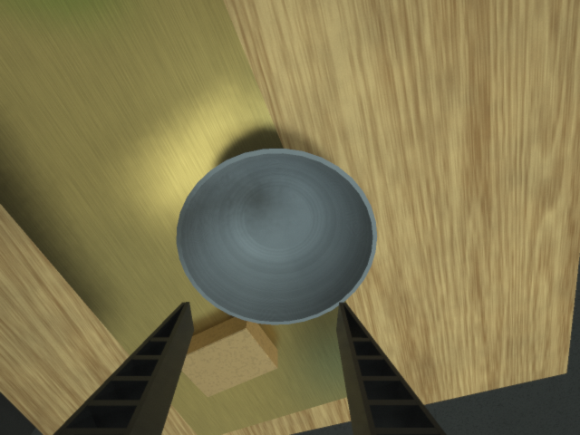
Prompt: hey which is further back, the bowl at pixel (276, 236) or the spot at (488, 299)
Response: the spot at (488, 299)

Prompt: hey which is further back, the box at pixel (228, 355) or the spot at (301, 67)
Response: the box at pixel (228, 355)

Prompt: hey which is further back, the spot at (200, 432) or the spot at (496, 175)
Response: the spot at (200, 432)

Prompt: How far is the spot at (205, 275) from where the picture was taken? Report lengths in mm. Roughly is fine.
Response: 243 millimetres

Prompt: How distant is the box at pixel (228, 355) from the bowl at pixel (276, 236)? Report lengths in mm. Roughly is fine.
Response: 125 millimetres

Prompt: What's the camera depth reading for the spot at (136, 108)? Report lengths in mm. Roughly is fine.
Response: 228 millimetres

